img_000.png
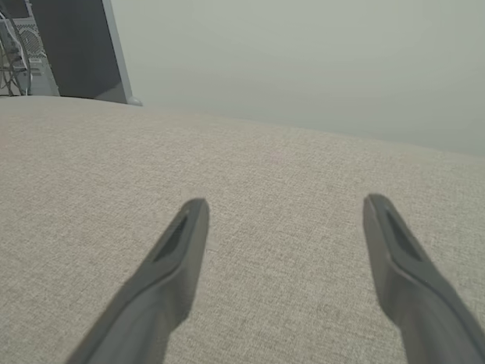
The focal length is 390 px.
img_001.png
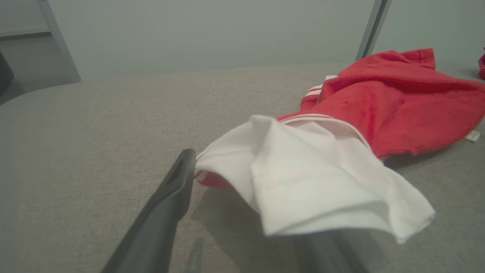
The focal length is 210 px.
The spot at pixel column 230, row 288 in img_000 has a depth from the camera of 20.9 centimetres.
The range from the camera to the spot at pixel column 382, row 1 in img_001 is 68.6 centimetres.
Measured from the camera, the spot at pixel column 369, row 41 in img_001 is 76.9 centimetres away.
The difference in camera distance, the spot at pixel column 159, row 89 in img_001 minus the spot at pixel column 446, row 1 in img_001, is -39.8 centimetres.
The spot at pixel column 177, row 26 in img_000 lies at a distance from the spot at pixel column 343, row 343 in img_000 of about 74.1 centimetres.
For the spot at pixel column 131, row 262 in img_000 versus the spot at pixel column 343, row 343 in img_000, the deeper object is the spot at pixel column 131, row 262 in img_000.
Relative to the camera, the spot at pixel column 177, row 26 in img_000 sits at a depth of 78.2 centimetres.
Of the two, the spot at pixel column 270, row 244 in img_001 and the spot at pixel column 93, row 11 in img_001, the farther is the spot at pixel column 93, row 11 in img_001.
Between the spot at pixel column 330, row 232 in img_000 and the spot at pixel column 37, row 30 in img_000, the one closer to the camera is the spot at pixel column 330, row 232 in img_000.
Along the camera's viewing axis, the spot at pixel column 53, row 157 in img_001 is 20.5 centimetres out.
